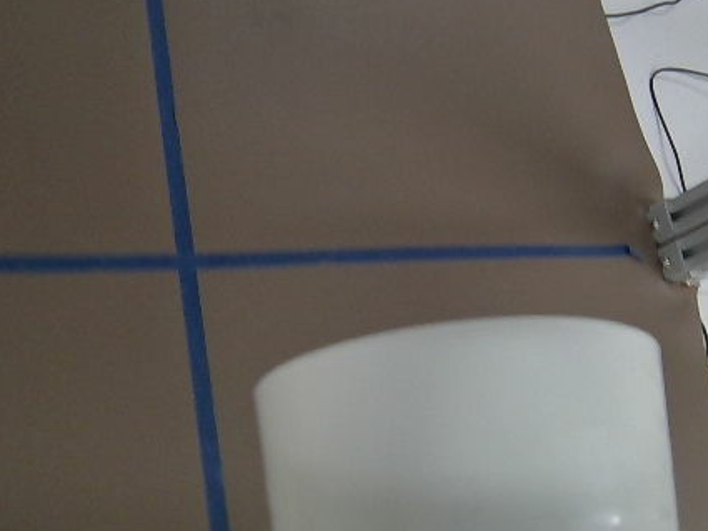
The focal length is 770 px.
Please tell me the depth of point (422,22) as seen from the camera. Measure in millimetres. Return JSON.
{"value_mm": 592}
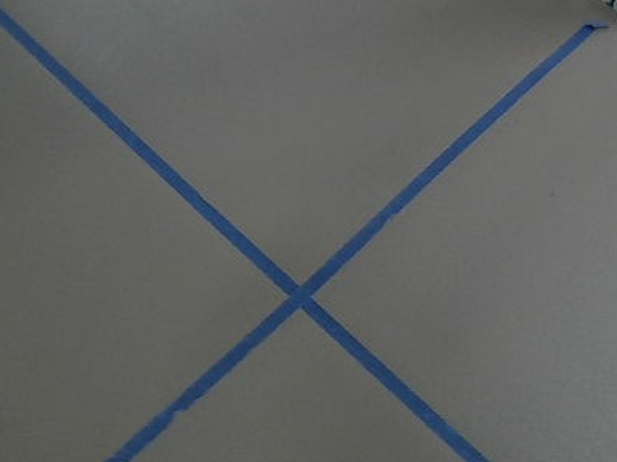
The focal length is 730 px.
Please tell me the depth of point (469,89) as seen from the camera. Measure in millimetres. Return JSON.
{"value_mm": 559}
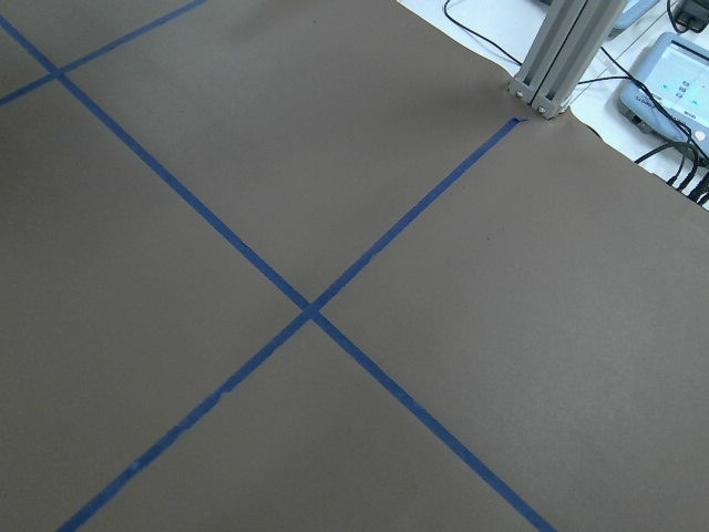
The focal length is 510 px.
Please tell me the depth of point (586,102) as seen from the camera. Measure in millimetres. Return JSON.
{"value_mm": 789}
